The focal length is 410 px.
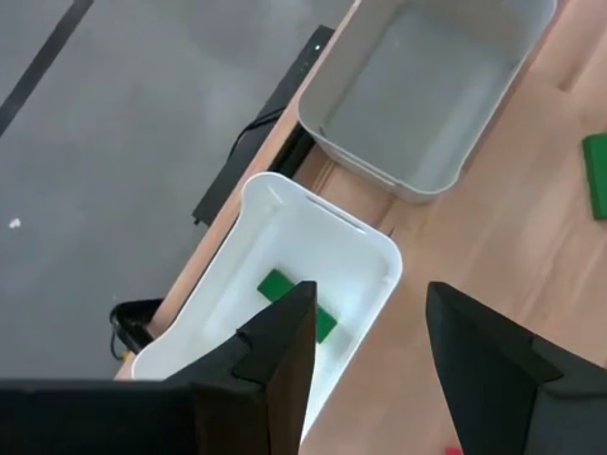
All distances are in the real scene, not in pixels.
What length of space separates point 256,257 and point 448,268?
0.17 meters

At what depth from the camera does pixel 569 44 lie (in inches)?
14.16

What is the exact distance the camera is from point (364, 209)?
377 mm

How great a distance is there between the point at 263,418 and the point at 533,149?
37.9 centimetres

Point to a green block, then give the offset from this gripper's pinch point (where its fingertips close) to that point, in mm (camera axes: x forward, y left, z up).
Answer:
[275, 286], offset (262, 45, -33)

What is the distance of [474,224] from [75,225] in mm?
1362

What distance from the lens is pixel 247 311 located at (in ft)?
1.25

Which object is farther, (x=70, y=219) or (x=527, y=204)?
(x=70, y=219)

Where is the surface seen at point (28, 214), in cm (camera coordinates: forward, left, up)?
(143.0, 90.2, 4.3)

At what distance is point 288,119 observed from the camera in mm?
396

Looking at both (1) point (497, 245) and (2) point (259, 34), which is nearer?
(1) point (497, 245)

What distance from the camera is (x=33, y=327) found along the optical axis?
53.80 inches

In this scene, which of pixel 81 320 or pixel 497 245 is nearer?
pixel 497 245

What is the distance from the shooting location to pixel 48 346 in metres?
1.35

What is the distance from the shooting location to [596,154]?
330 millimetres

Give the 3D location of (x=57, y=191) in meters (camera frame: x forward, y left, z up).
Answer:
(1.419, 0.804, 0.118)

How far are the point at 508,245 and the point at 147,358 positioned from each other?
12.21 inches

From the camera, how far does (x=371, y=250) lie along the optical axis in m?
0.36
